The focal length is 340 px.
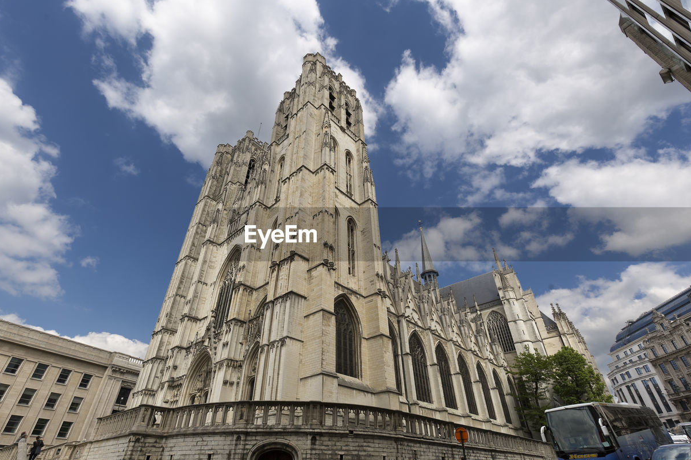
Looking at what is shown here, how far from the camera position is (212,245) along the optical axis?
2835cm

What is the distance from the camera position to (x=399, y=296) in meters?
22.4

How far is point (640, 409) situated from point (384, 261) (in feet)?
46.5

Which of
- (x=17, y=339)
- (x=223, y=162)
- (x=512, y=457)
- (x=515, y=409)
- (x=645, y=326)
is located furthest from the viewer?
(x=645, y=326)

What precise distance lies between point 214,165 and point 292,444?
111 ft

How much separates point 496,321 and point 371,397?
27.8 meters

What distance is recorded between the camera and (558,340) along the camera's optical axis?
39320mm

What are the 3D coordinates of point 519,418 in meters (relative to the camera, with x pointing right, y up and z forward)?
(14.99, -16.26, 29.53)

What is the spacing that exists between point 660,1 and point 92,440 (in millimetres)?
23299

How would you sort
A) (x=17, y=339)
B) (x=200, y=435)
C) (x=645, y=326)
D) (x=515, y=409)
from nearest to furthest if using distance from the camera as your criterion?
(x=200, y=435) → (x=17, y=339) → (x=515, y=409) → (x=645, y=326)

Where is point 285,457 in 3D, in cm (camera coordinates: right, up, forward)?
(-166, -625, 921)

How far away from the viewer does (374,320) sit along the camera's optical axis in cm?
1873

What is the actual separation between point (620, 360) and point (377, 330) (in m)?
67.0

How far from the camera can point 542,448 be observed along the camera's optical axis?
1859 cm

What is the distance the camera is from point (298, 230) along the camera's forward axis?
1936 centimetres

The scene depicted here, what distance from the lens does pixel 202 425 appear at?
31.1ft

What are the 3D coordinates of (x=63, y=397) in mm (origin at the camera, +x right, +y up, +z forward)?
(-21637, -12799, 25368)

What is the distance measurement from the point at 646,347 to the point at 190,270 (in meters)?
58.4

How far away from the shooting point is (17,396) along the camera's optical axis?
23.0 meters

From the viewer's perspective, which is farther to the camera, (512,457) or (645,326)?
(645,326)

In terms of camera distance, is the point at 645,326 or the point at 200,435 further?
the point at 645,326

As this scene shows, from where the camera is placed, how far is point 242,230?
26265 mm

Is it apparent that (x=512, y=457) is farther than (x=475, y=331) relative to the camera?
No
